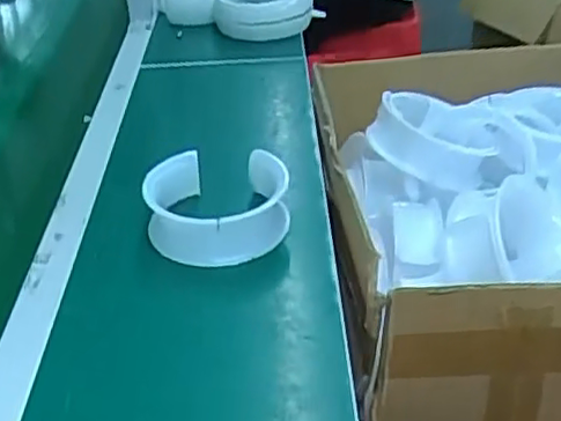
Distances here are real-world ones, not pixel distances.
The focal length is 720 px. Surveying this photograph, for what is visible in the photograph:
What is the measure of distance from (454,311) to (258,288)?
171mm

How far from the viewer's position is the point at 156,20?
1.219m

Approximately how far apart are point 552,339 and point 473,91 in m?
0.483

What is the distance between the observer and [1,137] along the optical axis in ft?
5.045

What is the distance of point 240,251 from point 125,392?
0.192 metres

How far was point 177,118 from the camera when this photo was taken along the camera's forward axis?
3.772 ft

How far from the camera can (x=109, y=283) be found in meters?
0.611

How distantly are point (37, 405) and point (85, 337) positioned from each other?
0.068 m

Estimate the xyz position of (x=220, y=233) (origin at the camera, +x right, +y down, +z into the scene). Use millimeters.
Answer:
(-55, 21, 652)

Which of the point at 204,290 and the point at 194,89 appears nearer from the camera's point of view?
the point at 204,290

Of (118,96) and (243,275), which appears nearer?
(243,275)

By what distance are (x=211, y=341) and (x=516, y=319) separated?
25.0 cm

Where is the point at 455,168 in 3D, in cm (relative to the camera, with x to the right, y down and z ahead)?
(19.8, -4.7, 83.9)

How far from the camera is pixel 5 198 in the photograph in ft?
5.371

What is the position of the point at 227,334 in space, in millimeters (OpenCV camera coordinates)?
(-44, 102, 581)

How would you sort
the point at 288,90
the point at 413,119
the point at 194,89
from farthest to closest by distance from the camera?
the point at 194,89
the point at 288,90
the point at 413,119

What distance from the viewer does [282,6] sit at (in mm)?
1108

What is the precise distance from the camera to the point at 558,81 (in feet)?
3.148

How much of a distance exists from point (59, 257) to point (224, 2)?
58.5cm

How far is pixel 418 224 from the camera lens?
0.803 m

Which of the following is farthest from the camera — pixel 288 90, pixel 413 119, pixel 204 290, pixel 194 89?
pixel 194 89

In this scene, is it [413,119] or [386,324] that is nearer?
[386,324]

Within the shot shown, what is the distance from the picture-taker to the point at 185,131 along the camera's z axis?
116.9 centimetres
